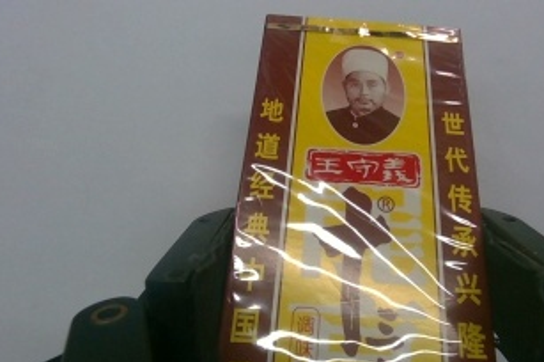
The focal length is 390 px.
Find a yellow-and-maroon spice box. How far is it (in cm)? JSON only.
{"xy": [357, 341], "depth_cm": 7.8}
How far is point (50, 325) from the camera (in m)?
0.128
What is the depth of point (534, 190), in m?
0.154
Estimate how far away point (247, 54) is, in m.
0.176
